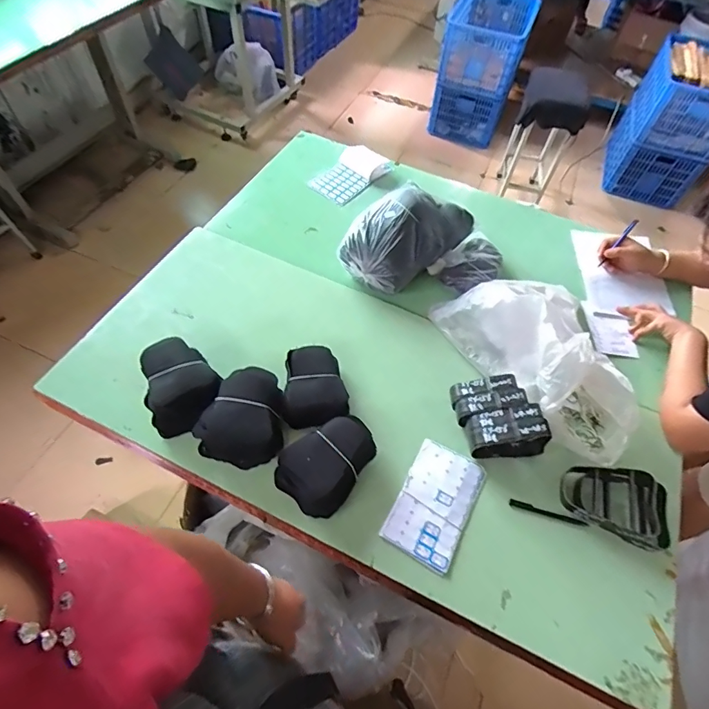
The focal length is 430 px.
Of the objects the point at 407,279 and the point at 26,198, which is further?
the point at 26,198

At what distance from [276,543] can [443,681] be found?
2.572ft

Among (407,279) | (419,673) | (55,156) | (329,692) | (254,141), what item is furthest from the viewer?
(254,141)

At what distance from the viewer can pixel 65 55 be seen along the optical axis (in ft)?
4.257

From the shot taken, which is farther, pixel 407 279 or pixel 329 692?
pixel 407 279

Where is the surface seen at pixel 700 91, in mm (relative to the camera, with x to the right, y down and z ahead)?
(1537, -1170, 1908)

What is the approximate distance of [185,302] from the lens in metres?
0.932

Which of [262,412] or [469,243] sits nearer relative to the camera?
[262,412]

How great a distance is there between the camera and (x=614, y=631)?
2.238 ft

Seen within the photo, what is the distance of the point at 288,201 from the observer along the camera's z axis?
111.9 cm

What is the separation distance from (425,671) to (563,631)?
715 millimetres

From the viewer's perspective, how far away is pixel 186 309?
930 millimetres

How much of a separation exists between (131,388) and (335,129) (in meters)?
2.352

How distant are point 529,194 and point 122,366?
6.991 feet

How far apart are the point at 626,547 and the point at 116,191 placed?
7.260 ft

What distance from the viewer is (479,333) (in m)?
0.912

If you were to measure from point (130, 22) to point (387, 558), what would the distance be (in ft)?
7.132

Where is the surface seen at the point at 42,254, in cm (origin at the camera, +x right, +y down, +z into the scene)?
(-126.4, -40.3, 173.8)

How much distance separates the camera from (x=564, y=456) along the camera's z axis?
0.814m

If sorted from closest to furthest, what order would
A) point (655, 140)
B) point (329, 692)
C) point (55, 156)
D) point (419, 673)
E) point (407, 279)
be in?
point (329, 692)
point (407, 279)
point (419, 673)
point (55, 156)
point (655, 140)

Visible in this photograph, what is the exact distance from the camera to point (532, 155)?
7.694 ft

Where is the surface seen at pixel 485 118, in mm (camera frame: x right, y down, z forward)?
(758, -1361, 2480)

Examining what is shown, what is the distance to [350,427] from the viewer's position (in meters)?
0.761
